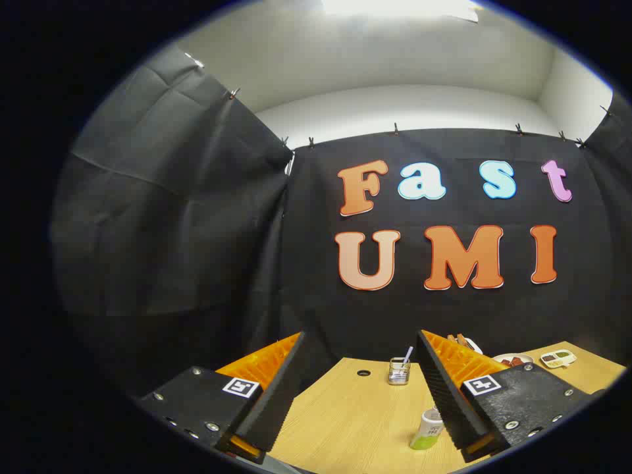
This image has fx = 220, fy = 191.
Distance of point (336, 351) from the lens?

876 mm from the camera.

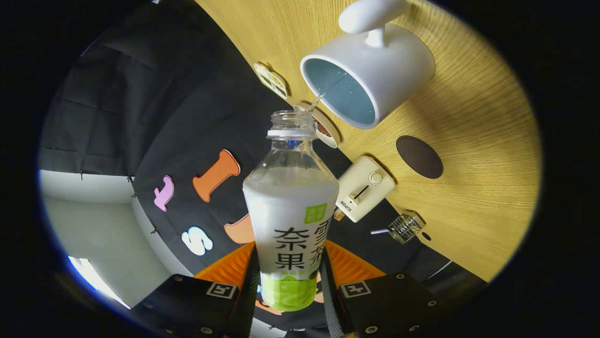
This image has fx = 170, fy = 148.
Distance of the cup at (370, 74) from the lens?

68 mm from the camera.

